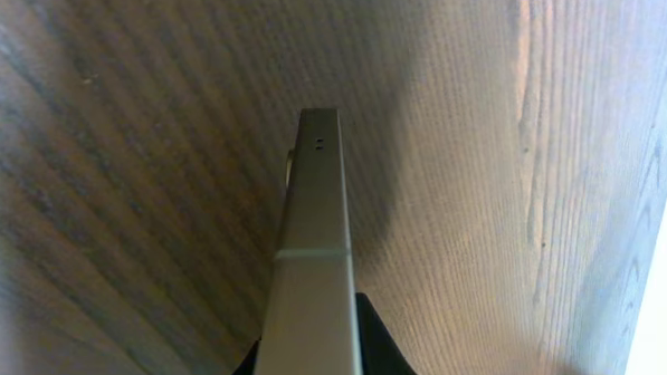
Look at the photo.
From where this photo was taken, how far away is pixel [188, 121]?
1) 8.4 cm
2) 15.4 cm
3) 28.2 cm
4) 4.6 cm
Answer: 1) 8.4 cm
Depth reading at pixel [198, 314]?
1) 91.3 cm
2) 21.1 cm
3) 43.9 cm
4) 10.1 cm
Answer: 4) 10.1 cm
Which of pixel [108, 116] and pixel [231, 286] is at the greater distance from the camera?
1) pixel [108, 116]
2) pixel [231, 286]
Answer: 2) pixel [231, 286]
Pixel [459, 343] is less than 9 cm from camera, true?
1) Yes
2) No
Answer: 2) No
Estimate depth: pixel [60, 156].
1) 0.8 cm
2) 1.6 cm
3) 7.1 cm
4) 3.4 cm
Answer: 3) 7.1 cm
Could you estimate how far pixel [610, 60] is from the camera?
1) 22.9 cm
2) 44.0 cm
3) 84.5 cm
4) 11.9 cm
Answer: 1) 22.9 cm
